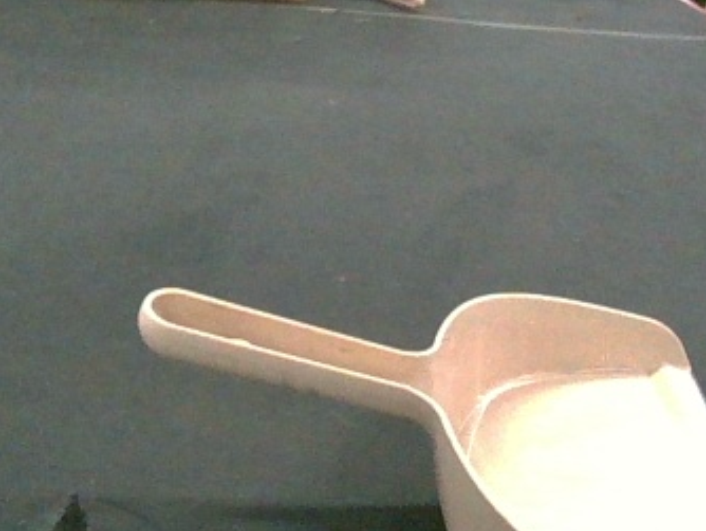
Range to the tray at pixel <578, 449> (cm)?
The tray at pixel <578, 449> sits about 41.5 cm away.

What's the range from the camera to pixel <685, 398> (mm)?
Around 459 mm.

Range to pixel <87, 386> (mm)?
Depth: 467 mm.

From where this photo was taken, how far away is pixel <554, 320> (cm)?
I'd estimate 47.1 cm.

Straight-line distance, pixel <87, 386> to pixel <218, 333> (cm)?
The distance is about 12.1 cm.

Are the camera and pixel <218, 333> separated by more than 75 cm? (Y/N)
N.

